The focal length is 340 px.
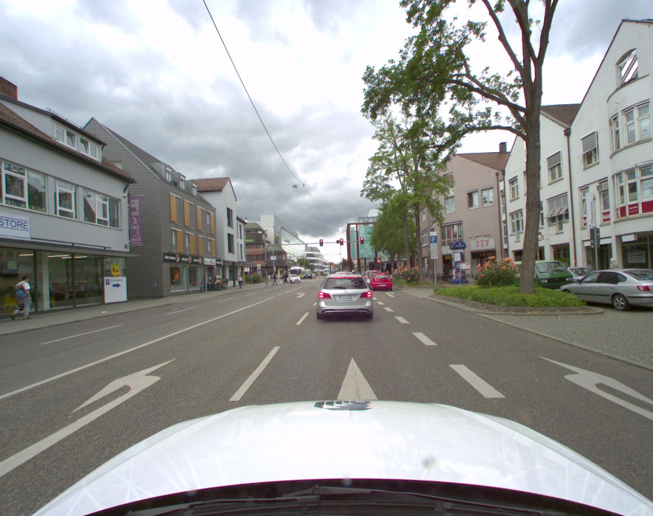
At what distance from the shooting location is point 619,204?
818 inches

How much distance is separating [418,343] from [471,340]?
1213 millimetres

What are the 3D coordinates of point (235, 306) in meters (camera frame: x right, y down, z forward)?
(-4.38, 2.32, 16.70)

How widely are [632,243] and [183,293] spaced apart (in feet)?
113

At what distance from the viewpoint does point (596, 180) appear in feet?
75.5

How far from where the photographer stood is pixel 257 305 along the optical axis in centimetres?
1651

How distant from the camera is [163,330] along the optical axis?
382 inches

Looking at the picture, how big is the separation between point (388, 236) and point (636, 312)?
30.2 m

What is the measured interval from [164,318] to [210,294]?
17.7 meters

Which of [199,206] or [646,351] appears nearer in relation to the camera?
[646,351]

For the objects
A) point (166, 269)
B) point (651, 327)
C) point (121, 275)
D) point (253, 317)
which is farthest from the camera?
point (166, 269)

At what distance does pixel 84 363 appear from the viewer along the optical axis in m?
6.05

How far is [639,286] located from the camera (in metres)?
10.9

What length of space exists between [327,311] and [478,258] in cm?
3915

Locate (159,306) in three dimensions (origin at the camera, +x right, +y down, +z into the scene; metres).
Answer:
(-9.35, 2.75, 19.47)

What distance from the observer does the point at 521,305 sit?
11382 mm

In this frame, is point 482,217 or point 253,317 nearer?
point 253,317

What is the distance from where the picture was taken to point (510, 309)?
442 inches

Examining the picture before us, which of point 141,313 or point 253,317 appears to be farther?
point 141,313

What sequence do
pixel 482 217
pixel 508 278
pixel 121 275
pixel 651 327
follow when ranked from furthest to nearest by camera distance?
pixel 482 217
pixel 121 275
pixel 508 278
pixel 651 327

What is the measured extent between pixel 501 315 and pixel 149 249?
24879mm

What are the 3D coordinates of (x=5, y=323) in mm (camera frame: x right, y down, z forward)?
(-11974, 2426, 13115)

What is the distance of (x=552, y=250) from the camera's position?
2818cm
